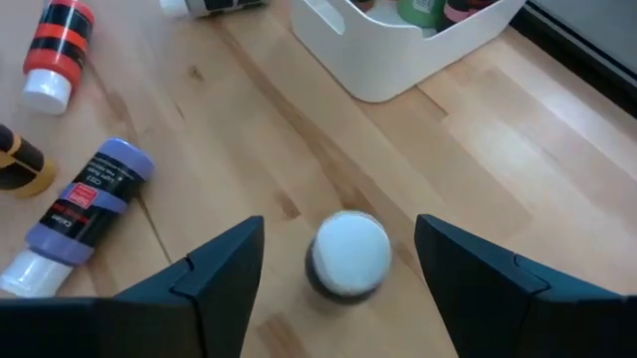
Question: distance camera the white cap near (347, 255)
Give it in centimetres.
Answer: 11.2 centimeters

Question: distance camera pixel (250, 340)
Give it in centimetres.
Answer: 18.7 centimeters

Question: distance camera pixel (277, 160)
Give it in centimetres.
Answer: 23.9 centimeters

Question: distance camera pixel (44, 149)
Give it in centimetres.
Answer: 23.8 centimeters

Question: distance camera pixel (253, 77)
Give it in centimetres.
Answer: 27.4 centimeters

Question: distance camera pixel (227, 101)
Give it in centimetres.
Answer: 26.2 centimeters

Question: Camera distance of pixel (147, 220) in centimetres?
Answer: 21.7 centimeters

Question: depth of pixel (177, 205)
Give it in centimetres.
Answer: 22.2 centimeters

